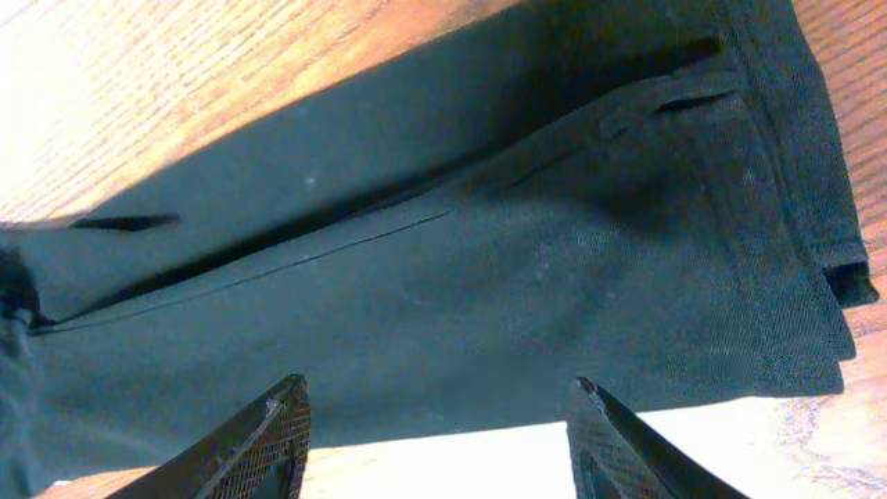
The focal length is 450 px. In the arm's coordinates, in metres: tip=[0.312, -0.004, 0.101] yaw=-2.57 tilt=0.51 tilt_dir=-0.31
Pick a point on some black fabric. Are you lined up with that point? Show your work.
Black fabric: pixel (528, 215)
Spot straight below the gripper: (523, 318)
Offset right in the picture ≈ 0.003 m
Offset up in the picture ≈ 0.045 m
Picture right, in the arm's axes = (cos(yaw), sin(yaw)) = (cos(-2.57), sin(-2.57)) = (-0.841, -0.541)
Picture up, in the arm's axes = (-sin(yaw), cos(yaw)) = (0.541, -0.841)
Move = offset right × picture right + offset up × picture up = 0.003 × (-0.841, -0.541) + 0.045 × (0.541, -0.841) = (0.022, -0.039) m
Target = tip + move = (0.312, -0.004) + (0.022, -0.039) = (0.334, -0.043) m
Length of the move = √(0.022² + (-0.039)²) = 0.045 m
Lined up (within 0.02 m)? 0.045 ≥ 0.02, so no
